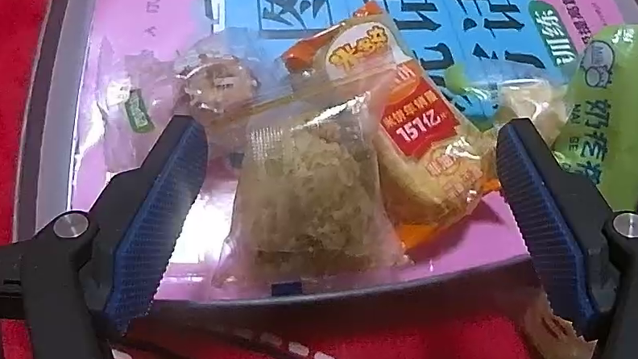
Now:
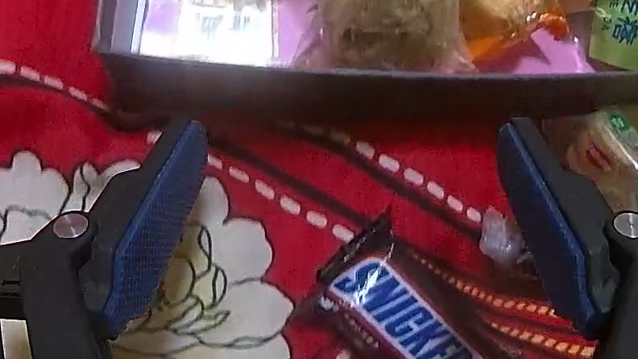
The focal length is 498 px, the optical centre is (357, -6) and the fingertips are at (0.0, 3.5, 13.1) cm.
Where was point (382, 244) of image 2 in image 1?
out of view
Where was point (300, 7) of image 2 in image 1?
[225, 202]
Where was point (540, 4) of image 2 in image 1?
[482, 175]
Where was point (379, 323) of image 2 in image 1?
out of view
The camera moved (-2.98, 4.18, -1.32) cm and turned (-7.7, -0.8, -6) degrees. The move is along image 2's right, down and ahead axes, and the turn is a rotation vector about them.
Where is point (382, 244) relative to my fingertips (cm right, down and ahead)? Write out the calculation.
Same point in image 1: out of view, so can't triangulate
Depth ≈ 12.7 cm
Right of the camera ≈ 0.7 cm
Down from the camera ≈ 7.0 cm
From the fingertips = (right, down, depth) - fingertips = (0.7, 7.0, 12.7) - (0.0, 3.5, 13.1) = (0.7, 3.5, -0.4) cm
Between the fingers? no
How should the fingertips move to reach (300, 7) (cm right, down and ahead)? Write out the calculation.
Same point in image 1: (225, 202)
Lens distortion: too large to triangulate
Depth ≈ 18.0 cm
Right of the camera = (x - centre x) · depth / focal length = (300 - 357) · 18.0 / 498 = -2.1 cm
Down from the camera = (y - centre y) · depth / focal length = (7 - (-6)) · 18.0 / 498 = 0.5 cm
From the fingertips = (right, down, depth) - fingertips = (-2.1, 0.5, 18.0) - (0.0, 3.5, 13.1) = (-2.1, -3.0, 4.9) cm
Between the fingers? no
